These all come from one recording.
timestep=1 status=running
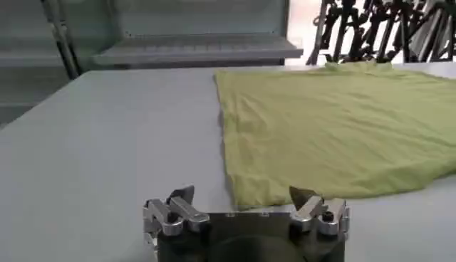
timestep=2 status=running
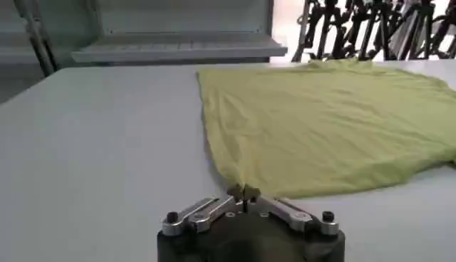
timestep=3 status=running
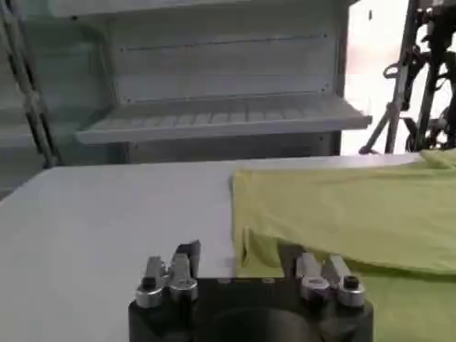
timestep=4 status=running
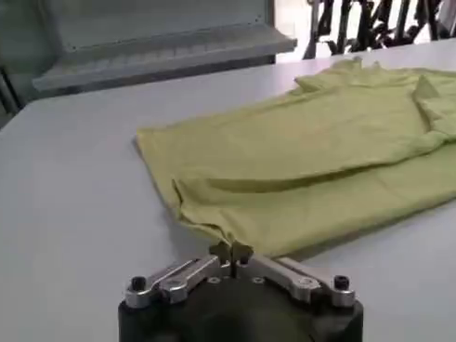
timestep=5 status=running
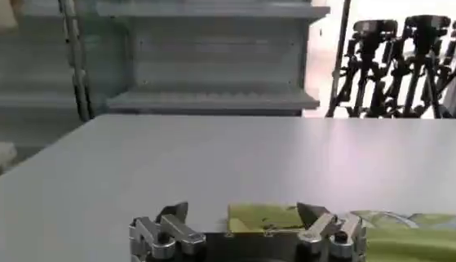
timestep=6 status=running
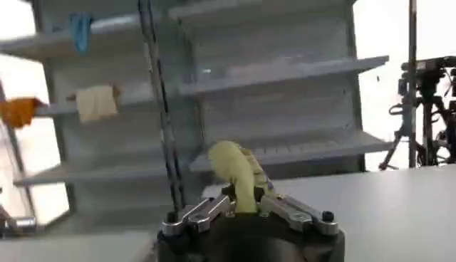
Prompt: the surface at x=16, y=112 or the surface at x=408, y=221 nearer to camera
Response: The surface at x=408, y=221.

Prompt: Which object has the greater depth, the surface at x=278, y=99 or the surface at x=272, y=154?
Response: The surface at x=278, y=99.

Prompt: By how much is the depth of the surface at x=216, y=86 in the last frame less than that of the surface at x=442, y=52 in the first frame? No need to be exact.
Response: 18cm.

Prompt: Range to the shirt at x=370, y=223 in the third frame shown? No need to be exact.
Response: 33cm.

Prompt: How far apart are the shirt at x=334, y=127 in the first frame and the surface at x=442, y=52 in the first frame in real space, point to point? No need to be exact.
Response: 134cm.

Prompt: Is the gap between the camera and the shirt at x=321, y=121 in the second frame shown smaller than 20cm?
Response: No.

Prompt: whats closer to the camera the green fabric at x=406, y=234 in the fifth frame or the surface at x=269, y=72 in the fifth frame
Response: The green fabric at x=406, y=234 in the fifth frame.

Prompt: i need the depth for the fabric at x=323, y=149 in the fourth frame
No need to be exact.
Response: 36cm.

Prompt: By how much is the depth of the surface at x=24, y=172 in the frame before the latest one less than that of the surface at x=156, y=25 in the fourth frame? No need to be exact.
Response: 86cm.

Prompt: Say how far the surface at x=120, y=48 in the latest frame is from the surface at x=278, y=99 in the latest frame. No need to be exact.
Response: 99cm.

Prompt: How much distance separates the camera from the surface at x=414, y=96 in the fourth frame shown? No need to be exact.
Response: 47cm.

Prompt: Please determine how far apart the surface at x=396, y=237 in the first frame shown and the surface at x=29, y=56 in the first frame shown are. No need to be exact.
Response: 132cm.

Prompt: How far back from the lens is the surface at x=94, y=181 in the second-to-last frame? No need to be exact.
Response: 39cm.

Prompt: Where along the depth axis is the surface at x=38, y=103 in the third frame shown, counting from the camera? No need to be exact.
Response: 81cm.

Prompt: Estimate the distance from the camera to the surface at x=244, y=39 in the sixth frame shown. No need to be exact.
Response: 135cm.

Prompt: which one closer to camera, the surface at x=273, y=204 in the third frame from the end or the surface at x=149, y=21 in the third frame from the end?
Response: The surface at x=273, y=204 in the third frame from the end.

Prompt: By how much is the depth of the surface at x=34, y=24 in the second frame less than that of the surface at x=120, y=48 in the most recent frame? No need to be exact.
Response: 62cm.

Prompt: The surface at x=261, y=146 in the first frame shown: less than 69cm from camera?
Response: Yes.

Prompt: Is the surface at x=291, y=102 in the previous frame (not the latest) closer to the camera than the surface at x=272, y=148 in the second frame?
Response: No.

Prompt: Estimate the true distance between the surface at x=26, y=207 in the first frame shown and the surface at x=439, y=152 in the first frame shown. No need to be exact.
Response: 47cm.

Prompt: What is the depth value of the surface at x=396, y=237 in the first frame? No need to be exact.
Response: 20cm.

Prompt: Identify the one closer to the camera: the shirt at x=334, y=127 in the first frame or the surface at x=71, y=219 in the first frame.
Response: The surface at x=71, y=219 in the first frame.

